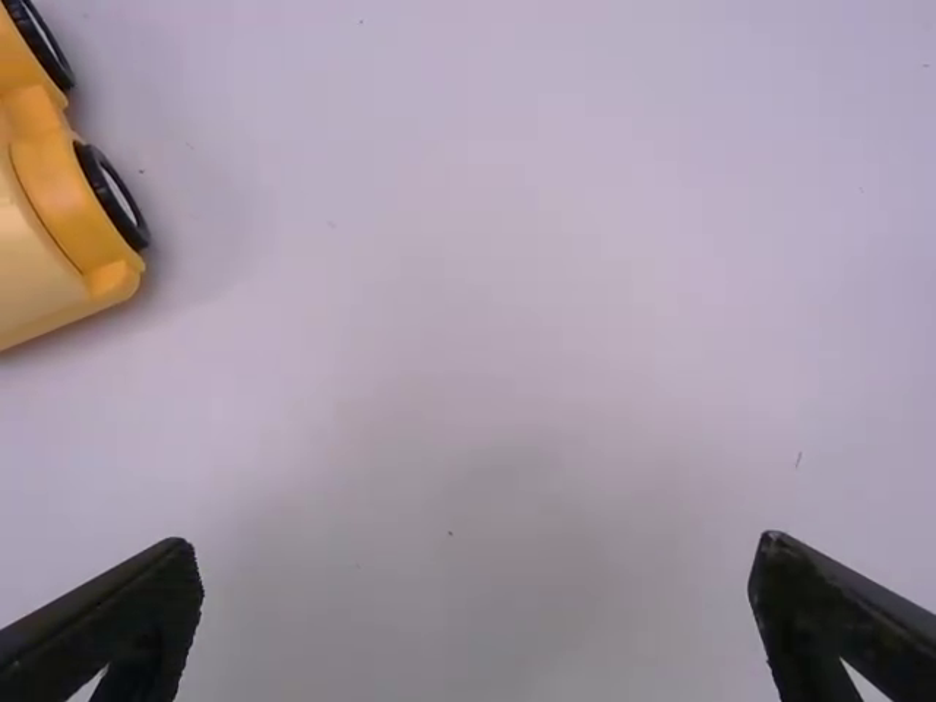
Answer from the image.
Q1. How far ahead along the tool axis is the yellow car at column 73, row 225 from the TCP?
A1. 5.8 centimetres

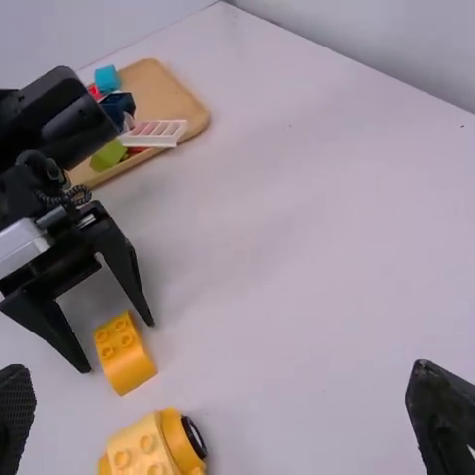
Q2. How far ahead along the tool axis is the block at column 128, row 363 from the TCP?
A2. 13.9 centimetres

